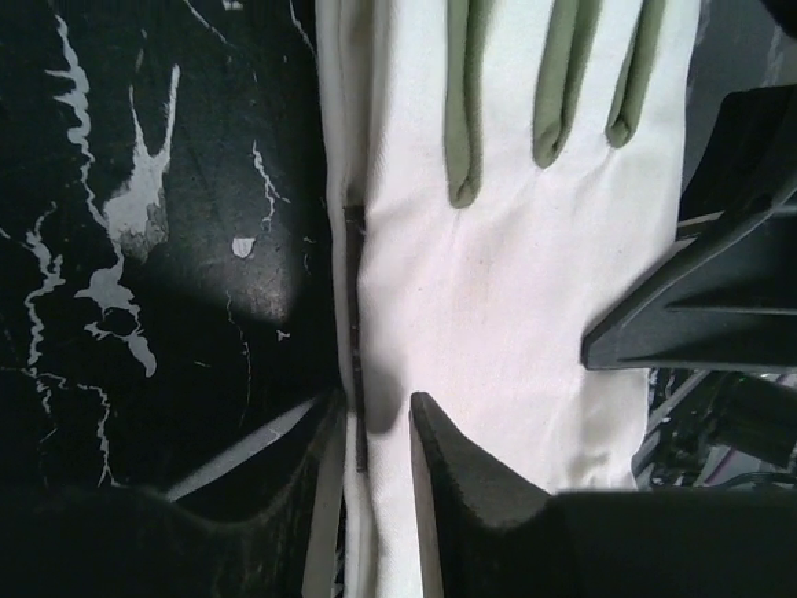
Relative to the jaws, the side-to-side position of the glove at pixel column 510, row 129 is 4cm to the right.
